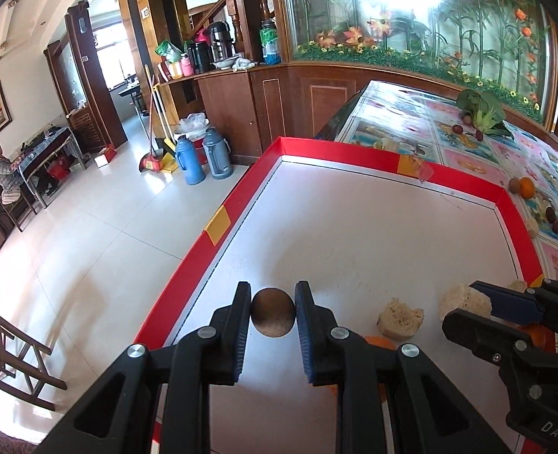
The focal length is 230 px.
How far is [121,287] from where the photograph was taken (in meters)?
1.01

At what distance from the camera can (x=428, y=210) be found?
0.18 metres

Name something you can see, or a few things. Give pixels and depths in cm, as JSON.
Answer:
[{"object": "red-rimmed tray", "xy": [350, 158], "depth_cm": 21.7}, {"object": "round brown fruit", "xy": [273, 317], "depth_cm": 10.9}]

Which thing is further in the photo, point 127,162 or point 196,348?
point 127,162

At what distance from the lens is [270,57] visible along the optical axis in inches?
44.08

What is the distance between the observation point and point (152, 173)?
180.0 cm

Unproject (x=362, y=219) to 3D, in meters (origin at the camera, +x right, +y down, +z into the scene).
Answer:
(0.065, -0.006, 0.175)

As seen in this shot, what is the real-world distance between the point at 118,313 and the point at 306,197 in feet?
3.84

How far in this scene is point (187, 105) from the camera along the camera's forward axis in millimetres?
1668

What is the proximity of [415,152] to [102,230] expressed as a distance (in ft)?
6.03

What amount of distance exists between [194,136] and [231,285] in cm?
159.6

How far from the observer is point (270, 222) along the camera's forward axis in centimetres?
17.9

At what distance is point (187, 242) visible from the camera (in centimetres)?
119.1

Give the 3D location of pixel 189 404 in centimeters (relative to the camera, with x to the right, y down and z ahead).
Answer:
(-2.3, 4.6, 4.4)

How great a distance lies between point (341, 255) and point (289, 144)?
13.0 cm

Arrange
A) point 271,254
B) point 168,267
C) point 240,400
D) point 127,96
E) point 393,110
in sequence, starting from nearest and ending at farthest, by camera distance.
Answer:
point 240,400 → point 271,254 → point 393,110 → point 168,267 → point 127,96

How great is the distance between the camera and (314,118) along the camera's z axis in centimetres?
134.1

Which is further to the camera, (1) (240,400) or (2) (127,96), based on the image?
(2) (127,96)
